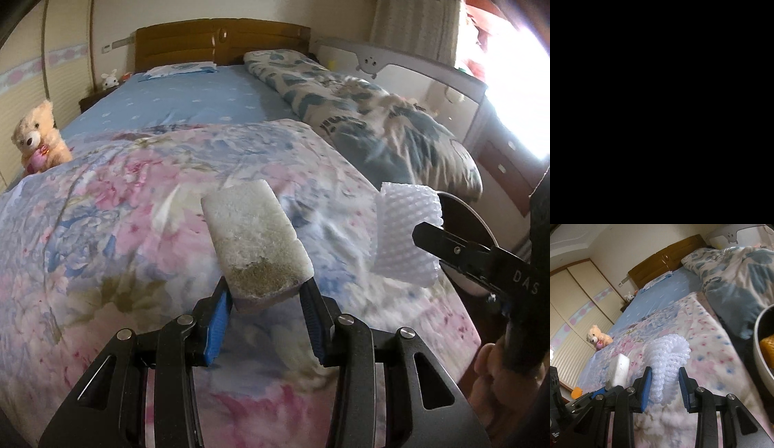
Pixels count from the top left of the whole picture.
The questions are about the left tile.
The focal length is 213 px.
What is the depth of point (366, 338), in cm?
6.2
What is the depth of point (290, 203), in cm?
23.6
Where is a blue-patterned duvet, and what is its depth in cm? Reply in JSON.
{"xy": [378, 117], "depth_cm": 45.0}
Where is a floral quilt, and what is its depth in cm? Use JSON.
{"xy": [137, 224], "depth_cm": 19.8}
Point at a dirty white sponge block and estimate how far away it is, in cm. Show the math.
Position in the image: (255, 234)
Edge pixels: (217, 258), (293, 227)
Apparent span = sqrt((293 - 217)^2 + (258 - 227)^2) = 82 px
Physical span: about 4.5 cm
Distance = focal length * physical span / apparent span = 213 * 4.5 / 82 = 11.7 cm
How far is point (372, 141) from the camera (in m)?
0.37
